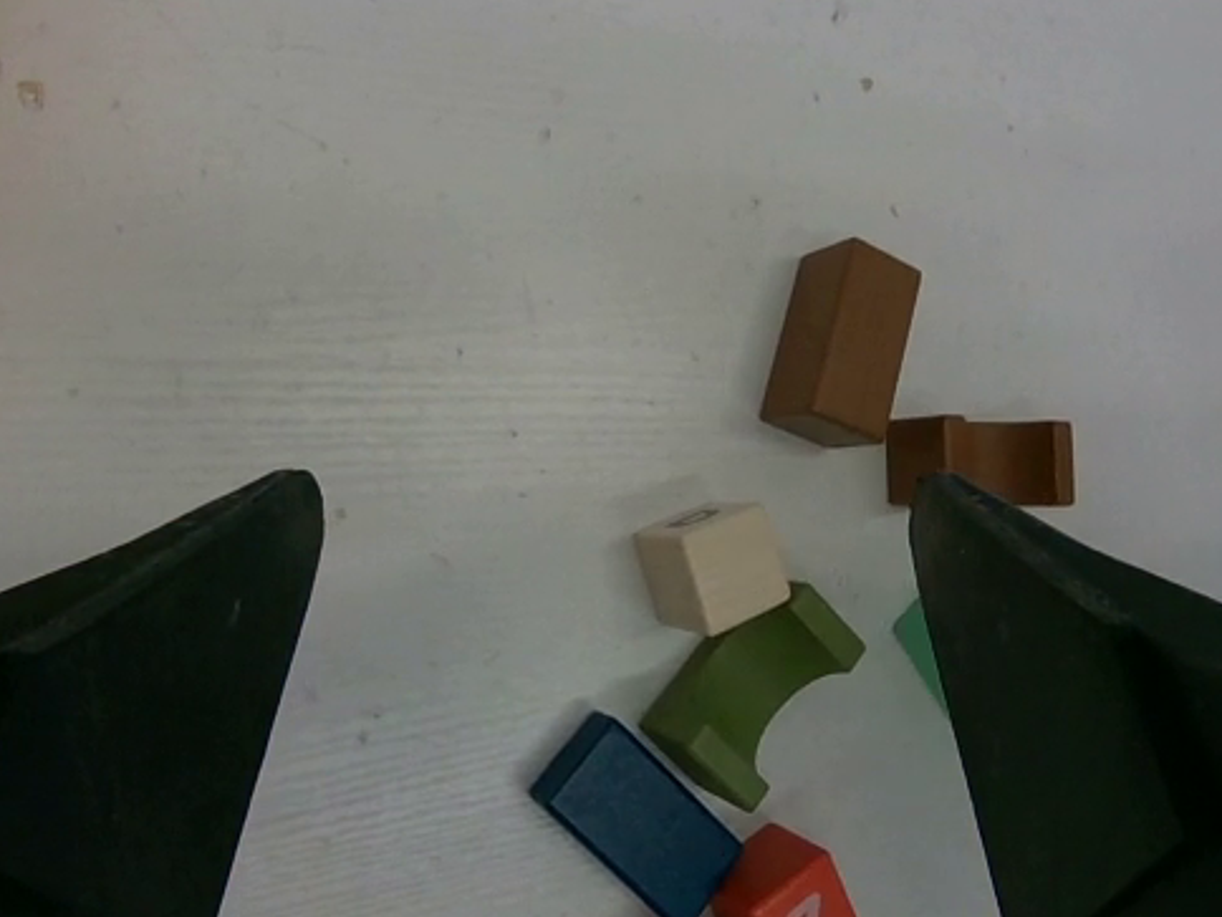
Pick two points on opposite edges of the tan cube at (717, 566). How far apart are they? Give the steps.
Real size ≈ 4.1 cm
Endpoints: (649, 592), (780, 544)
Apparent size = √((780 - 649)² + (592 - 544)²) = 140 px
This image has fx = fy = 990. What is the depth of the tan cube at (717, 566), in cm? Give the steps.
Distance from the camera = focal length · real size / apparent size = 990 · 4.1 / 140 = 29.0 cm
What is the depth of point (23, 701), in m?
0.08
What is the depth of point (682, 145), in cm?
32.3
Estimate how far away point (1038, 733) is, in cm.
10.1
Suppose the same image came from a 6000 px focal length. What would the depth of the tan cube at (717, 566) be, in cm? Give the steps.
Distance from the camera = focal length · real size / apparent size = 6000 · 4.1 / 140 = 175.7 cm
